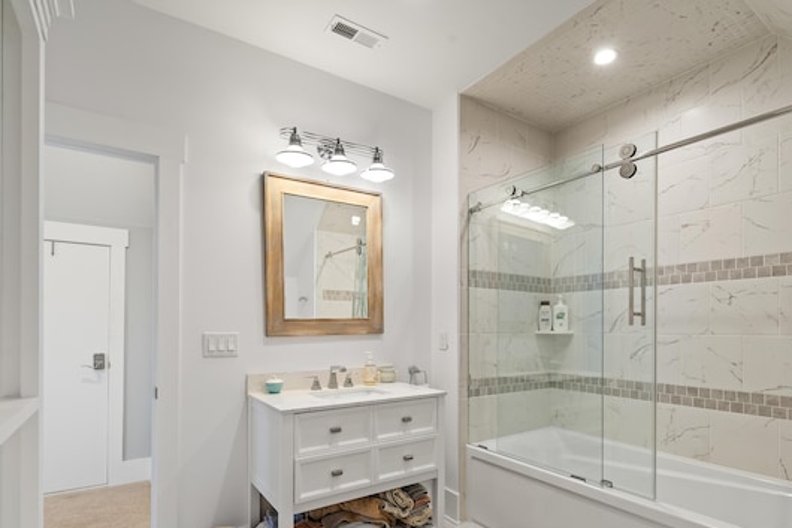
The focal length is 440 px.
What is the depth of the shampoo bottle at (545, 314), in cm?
263.9
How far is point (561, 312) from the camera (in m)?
2.54
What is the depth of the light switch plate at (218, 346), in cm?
211.9
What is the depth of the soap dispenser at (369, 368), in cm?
244.7
